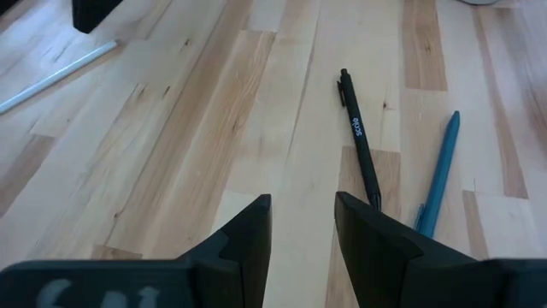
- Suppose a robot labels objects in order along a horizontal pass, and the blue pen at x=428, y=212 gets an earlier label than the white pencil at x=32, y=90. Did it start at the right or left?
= right
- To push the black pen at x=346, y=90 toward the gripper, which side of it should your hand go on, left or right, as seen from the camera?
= right
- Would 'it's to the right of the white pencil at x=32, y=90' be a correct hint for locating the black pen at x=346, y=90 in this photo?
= yes
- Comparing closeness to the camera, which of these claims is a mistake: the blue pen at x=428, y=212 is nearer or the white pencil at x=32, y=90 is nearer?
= the white pencil is nearer
